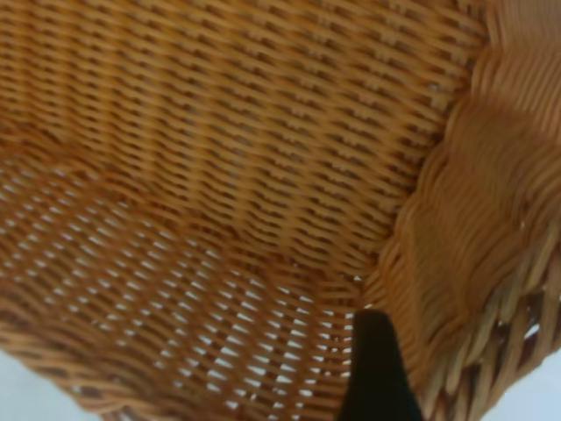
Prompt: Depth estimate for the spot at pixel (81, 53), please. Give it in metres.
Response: The spot at pixel (81, 53) sits about 0.23 m away.

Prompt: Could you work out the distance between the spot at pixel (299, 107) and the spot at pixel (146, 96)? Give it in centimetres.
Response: I'd say 7 cm.

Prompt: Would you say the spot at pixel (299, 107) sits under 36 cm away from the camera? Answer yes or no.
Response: yes

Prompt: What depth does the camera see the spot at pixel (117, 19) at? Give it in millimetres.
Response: Approximately 215 mm.

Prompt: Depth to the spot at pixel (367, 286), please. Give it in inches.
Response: The spot at pixel (367, 286) sits about 9 in away.

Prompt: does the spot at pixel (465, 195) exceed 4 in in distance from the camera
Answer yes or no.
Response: yes

